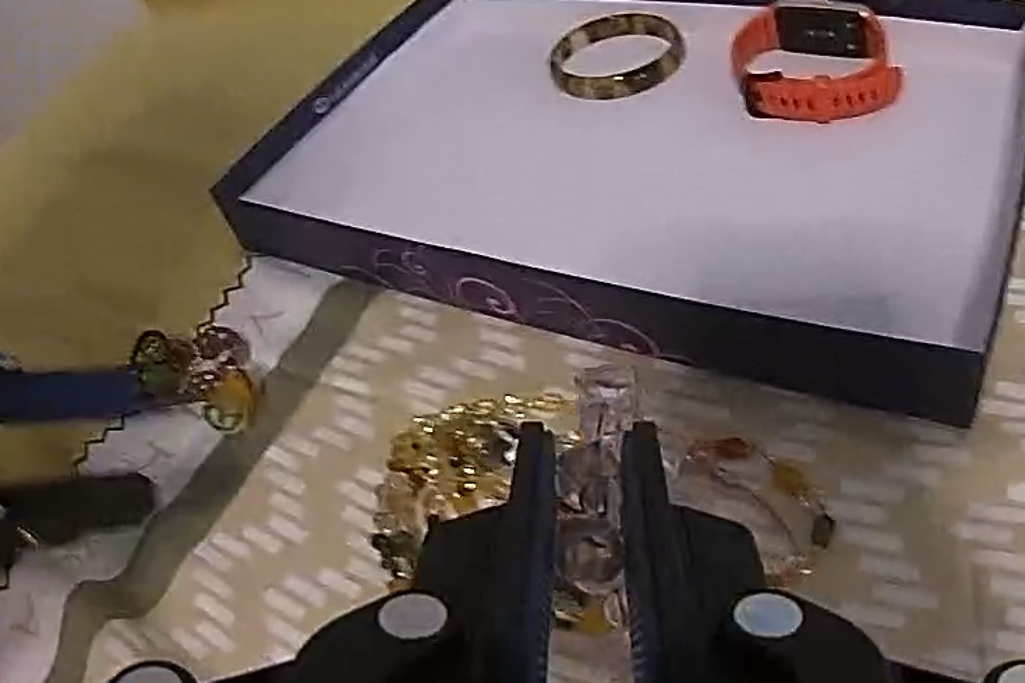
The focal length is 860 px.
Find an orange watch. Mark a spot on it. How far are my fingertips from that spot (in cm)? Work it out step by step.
Where the fingertips would meet: pixel (588, 470), depth ≈ 12.9 cm
Orange watch: pixel (801, 27), depth ≈ 35.0 cm
Forward = object depth − fingertip depth = 35.0 − 12.9 = 22.1 cm
Right of the fingertips ≈ 9.2 cm
Down from the fingertips ≈ -12.5 cm
Distance = √(forward² + right² + down²) = √(22.1² + 9.2² + (-12.5)²) = 27.0 cm
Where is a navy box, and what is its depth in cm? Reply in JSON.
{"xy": [824, 259], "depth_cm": 26.8}
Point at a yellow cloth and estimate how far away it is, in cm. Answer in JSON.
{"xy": [88, 234], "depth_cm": 39.6}
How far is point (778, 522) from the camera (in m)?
0.206
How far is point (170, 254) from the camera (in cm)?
36.5
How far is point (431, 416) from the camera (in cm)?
26.2
